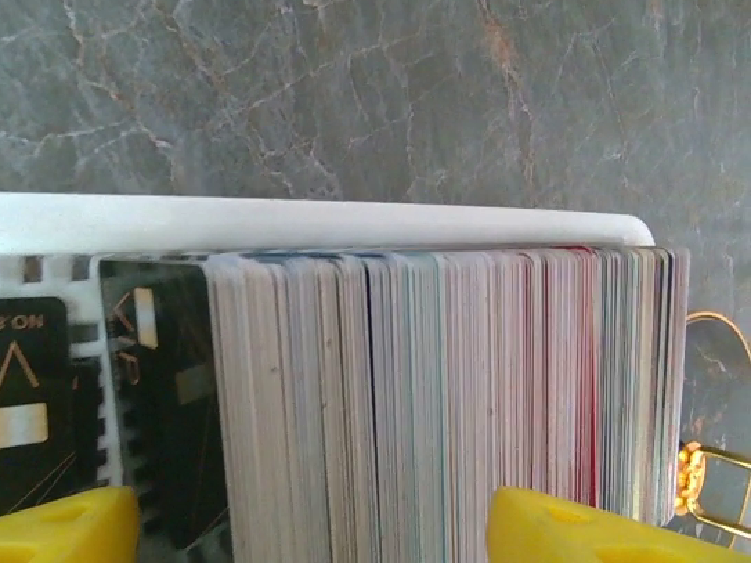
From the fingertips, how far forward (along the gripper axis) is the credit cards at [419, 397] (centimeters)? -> Roughly 1.6 centimeters.
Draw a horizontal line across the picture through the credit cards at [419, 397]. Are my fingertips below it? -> Yes.
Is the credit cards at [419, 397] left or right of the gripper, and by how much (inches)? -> About 0.8 inches to the right, I think.
